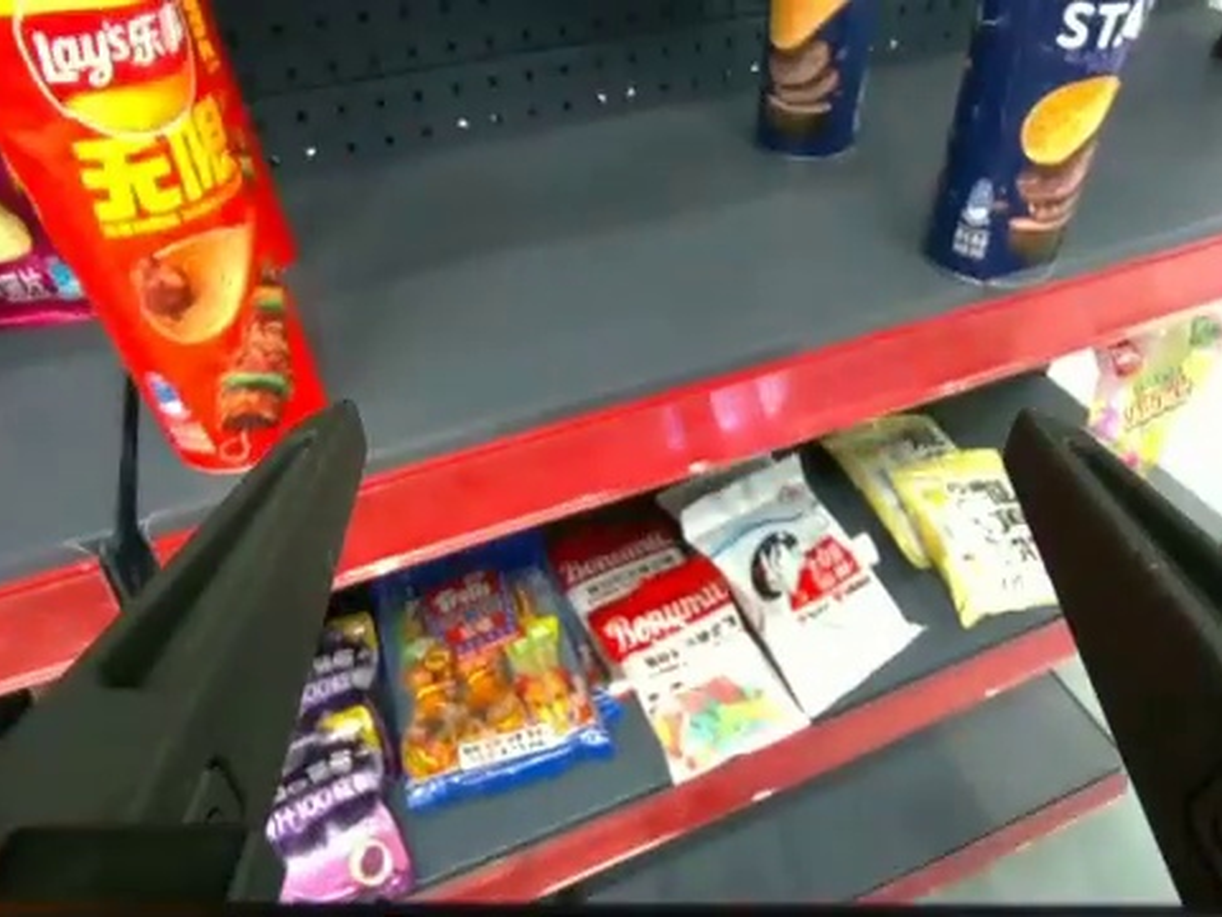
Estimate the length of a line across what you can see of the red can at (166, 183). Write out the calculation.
Actual size ≈ 7.4 cm
Endpoints: (57, 247), (253, 134)
Size in pixels = sqrt((253 - 57)^2 + (247 - 134)^2) = 226 px
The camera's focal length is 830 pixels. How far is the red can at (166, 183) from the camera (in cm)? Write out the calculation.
Distance from the camera = focal length * actual size / size in pixels = 830 * 7.4 / 226 = 27.2 cm
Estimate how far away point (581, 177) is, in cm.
51.3
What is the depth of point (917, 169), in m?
0.499
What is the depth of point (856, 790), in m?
1.058
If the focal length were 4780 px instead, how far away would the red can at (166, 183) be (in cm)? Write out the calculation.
Distance from the camera = focal length * actual size / size in pixels = 4780 * 7.4 / 226 = 156.5 cm
